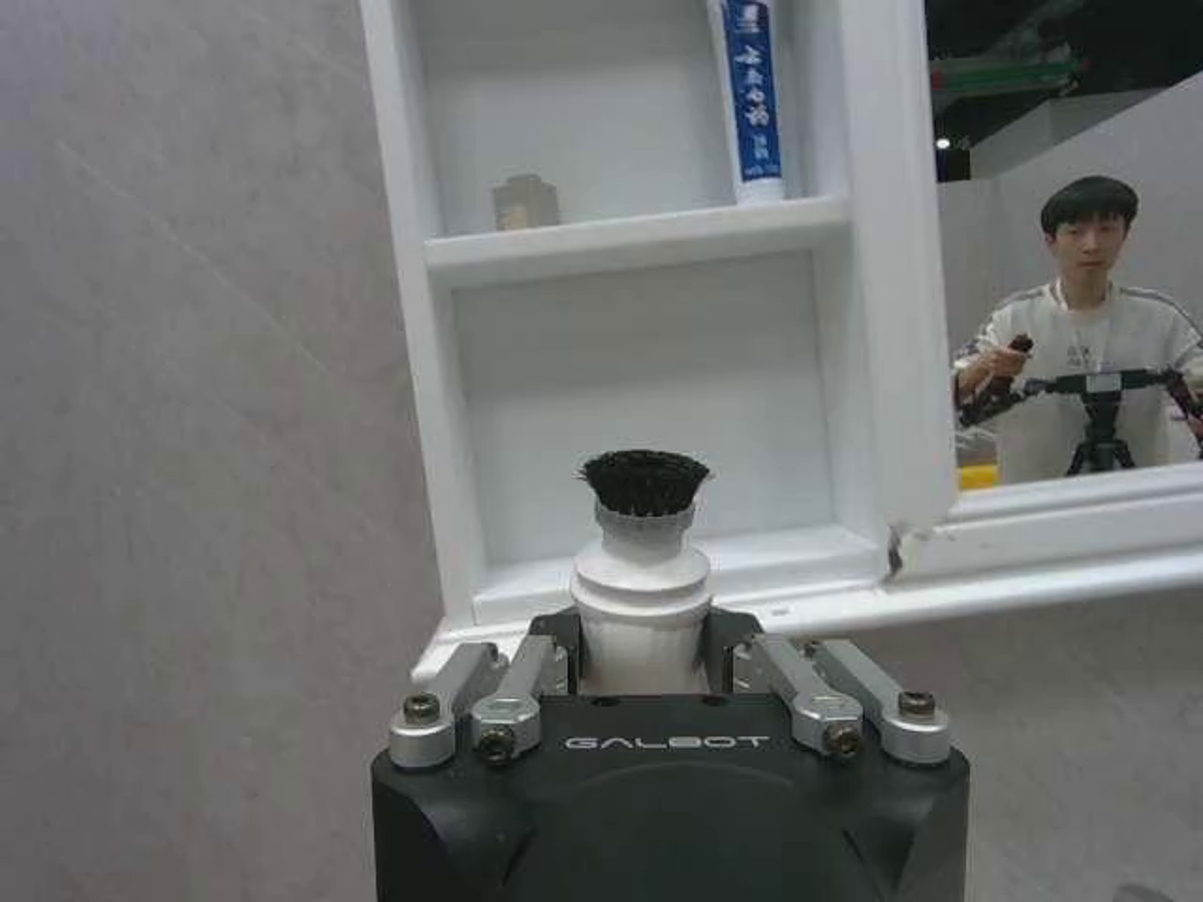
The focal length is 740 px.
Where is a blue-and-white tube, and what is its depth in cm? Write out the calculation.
Pixel: (741, 27)
Edges: (723, 102), (776, 100)
Apparent size = √((776 - 723)² + (102 - 100)²) = 53 px
True size ≈ 3.1 cm
Distance from the camera = focal length × true size / apparent size = 740 × 3.1 / 53 = 43.3 cm
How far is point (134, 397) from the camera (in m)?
0.50
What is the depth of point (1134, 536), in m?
0.42
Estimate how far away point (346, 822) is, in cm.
53.1
